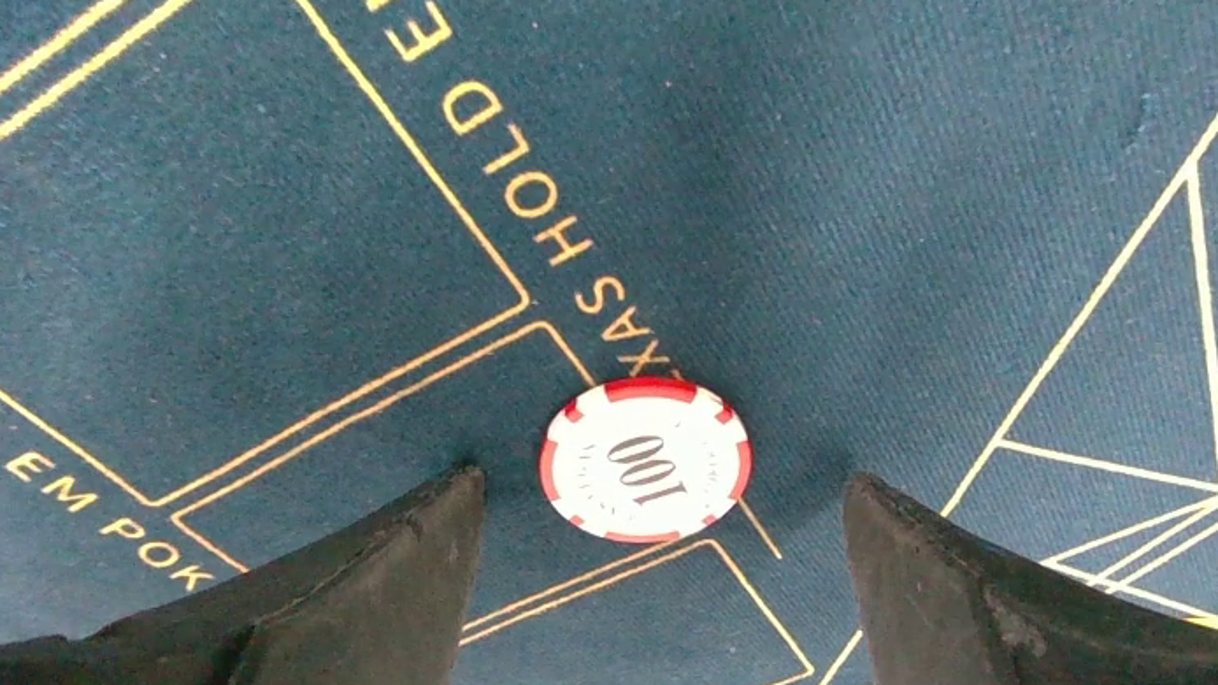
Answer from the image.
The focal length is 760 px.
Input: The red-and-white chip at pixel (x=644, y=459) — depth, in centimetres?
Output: Around 14.2 centimetres.
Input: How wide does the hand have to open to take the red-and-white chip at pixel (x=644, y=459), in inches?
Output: Maybe 1.6 inches.
